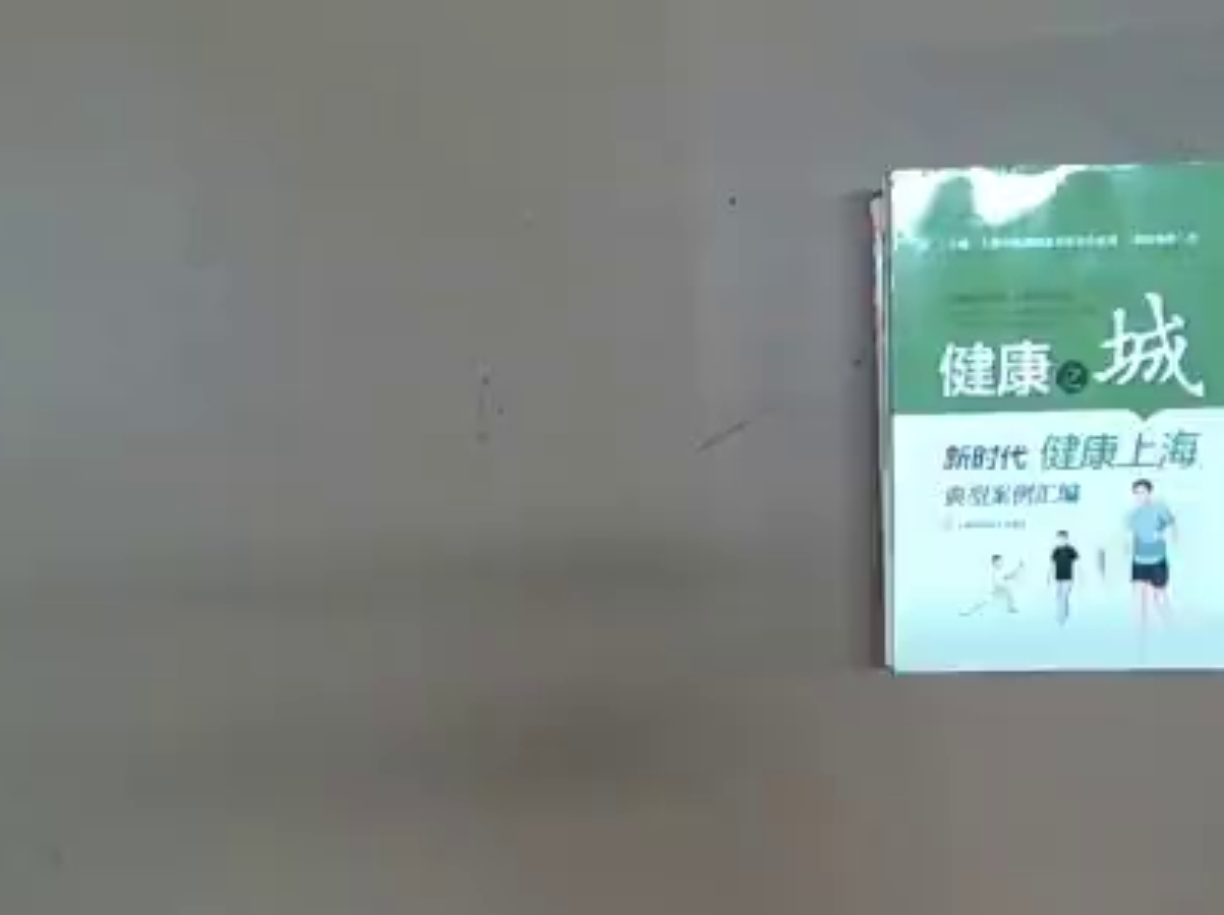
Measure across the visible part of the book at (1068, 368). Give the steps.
True size ≈ 23.9 cm
Edges: (1068, 166), (1068, 669)
Apparent size = 669 − 166 = 503 px
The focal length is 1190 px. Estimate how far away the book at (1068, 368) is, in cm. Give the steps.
Depth = focal length × true size ÷ apparent size = 1190 × 23.9 ÷ 503 = 56.5 cm
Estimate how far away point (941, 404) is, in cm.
56.5
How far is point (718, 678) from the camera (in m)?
0.634
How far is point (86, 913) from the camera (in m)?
0.668
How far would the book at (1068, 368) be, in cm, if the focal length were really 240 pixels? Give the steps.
Depth = focal length × true size ÷ apparent size = 240 × 23.9 ÷ 503 = 11.4 cm
